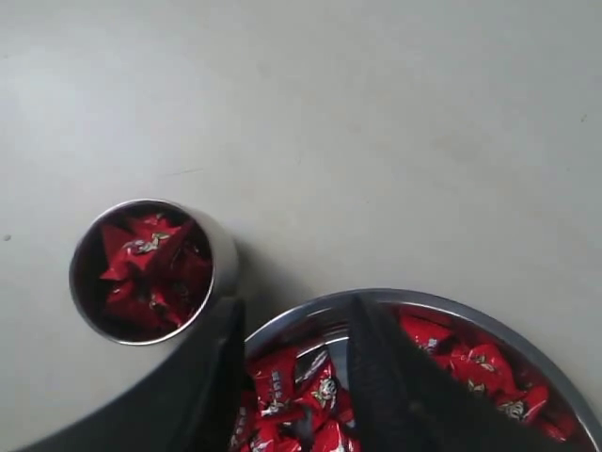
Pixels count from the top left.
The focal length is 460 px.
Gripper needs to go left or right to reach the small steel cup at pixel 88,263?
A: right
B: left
B
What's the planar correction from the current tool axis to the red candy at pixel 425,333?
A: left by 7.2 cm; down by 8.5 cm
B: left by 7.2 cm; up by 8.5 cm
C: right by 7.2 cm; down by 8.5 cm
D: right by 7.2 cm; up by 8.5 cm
C
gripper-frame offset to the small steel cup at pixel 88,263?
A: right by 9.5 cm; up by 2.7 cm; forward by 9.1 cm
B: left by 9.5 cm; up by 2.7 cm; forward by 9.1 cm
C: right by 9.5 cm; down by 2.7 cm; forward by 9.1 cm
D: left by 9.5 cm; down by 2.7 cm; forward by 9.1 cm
D
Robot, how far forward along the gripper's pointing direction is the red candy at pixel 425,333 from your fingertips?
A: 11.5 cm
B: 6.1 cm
A
